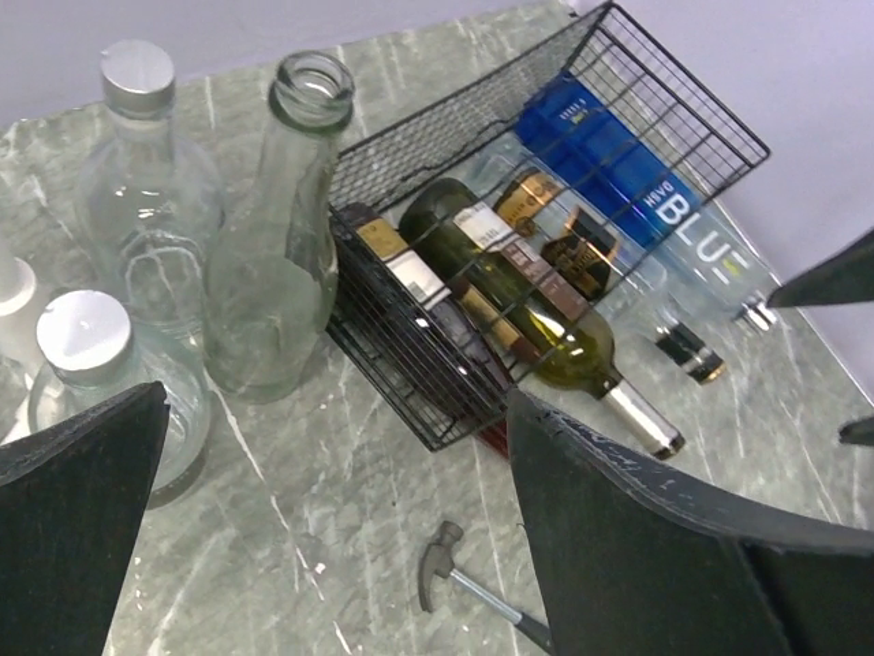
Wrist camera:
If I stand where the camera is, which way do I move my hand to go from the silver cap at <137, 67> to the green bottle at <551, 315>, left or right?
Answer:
right
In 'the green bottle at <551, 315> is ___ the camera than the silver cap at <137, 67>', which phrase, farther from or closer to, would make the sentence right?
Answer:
farther from
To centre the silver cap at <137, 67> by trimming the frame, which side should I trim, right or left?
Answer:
right
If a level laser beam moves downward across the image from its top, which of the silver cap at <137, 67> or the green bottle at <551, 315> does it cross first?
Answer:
the silver cap
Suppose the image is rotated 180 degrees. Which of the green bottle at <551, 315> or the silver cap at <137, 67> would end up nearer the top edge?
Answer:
the green bottle
